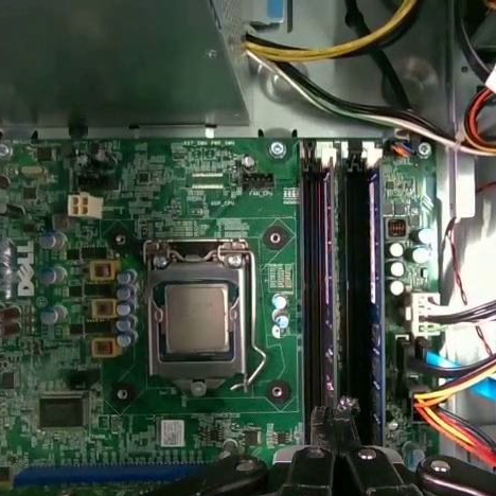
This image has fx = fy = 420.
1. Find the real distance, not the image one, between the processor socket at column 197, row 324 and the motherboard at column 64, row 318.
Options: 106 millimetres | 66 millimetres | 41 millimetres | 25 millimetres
66 millimetres
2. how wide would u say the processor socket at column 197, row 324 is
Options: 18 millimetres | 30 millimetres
30 millimetres
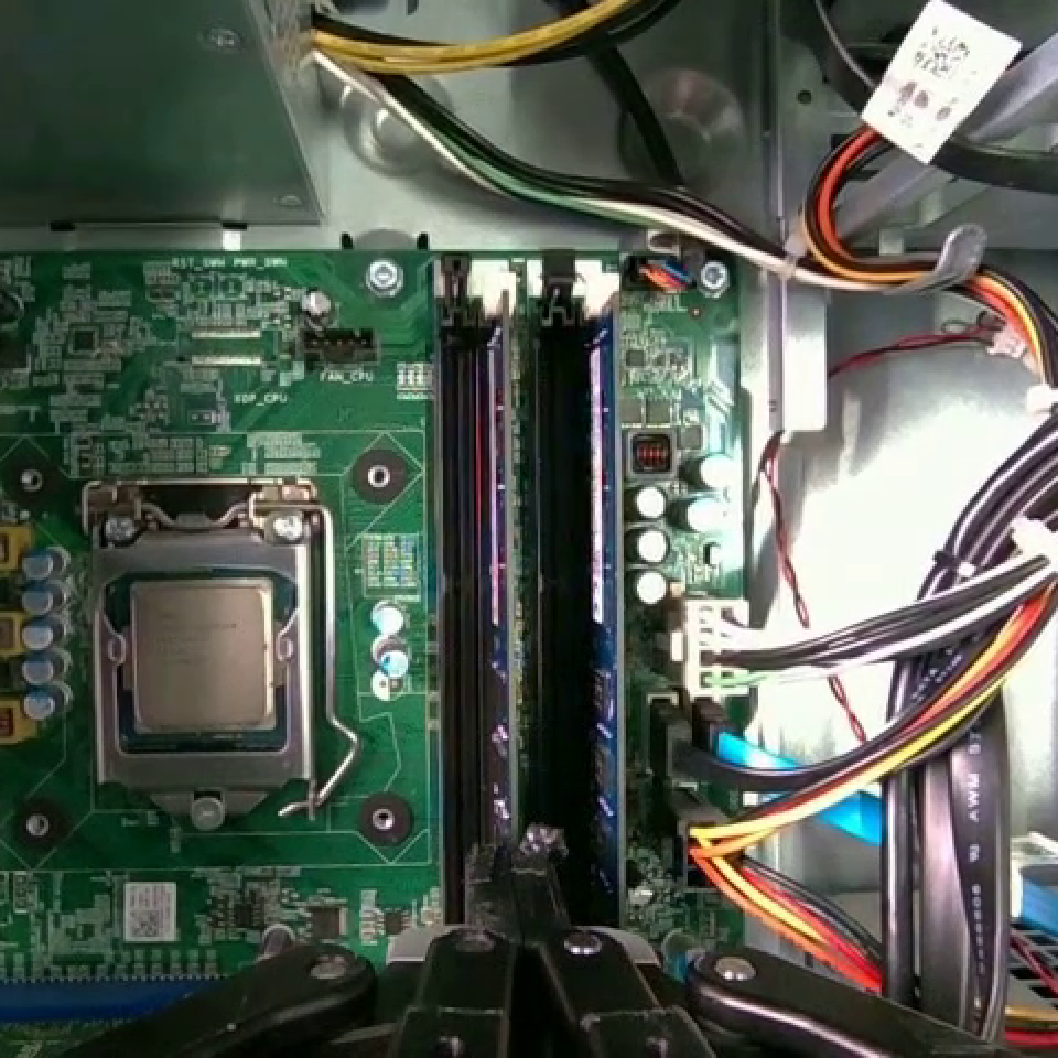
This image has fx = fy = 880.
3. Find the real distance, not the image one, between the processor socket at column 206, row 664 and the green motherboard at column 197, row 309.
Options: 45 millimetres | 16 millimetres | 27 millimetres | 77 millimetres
77 millimetres
